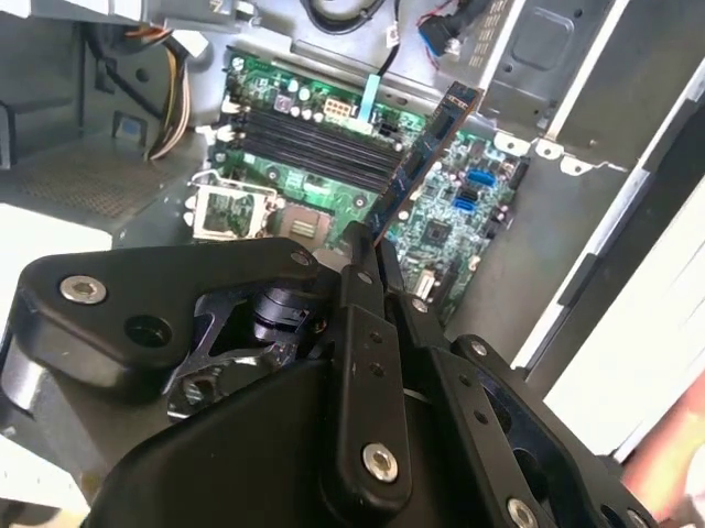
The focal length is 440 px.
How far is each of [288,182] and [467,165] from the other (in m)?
0.15

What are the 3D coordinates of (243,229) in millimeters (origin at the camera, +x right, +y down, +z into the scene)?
(-94, -30, 379)

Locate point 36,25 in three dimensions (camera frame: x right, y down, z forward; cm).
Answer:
(-19.5, -14.7, 26.7)

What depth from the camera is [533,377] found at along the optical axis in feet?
0.82

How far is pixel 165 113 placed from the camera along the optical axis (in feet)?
1.10

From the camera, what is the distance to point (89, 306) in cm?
6.7

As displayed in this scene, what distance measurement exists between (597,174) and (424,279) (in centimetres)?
16.6

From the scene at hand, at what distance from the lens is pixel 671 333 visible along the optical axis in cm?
44.9

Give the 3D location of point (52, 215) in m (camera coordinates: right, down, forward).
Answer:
(-0.159, -0.026, 0.229)

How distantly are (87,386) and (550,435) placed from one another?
0.09m

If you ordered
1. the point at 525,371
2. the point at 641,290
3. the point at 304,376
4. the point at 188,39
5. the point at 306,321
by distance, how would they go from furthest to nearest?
the point at 641,290 > the point at 188,39 > the point at 525,371 > the point at 306,321 > the point at 304,376

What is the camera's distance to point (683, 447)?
736mm

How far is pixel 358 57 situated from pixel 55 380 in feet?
1.06

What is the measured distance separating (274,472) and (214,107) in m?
0.34

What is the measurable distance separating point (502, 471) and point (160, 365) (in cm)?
5.7

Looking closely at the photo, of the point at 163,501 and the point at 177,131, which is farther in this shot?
the point at 177,131

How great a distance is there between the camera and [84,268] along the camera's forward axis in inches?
2.88

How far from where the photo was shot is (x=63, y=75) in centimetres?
30.9

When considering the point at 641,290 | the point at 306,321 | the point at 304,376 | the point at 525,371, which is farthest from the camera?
the point at 641,290

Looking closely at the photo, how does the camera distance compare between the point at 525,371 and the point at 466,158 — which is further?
the point at 466,158

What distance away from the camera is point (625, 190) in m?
0.21

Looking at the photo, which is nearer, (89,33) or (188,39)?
(188,39)

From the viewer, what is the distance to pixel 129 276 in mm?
77
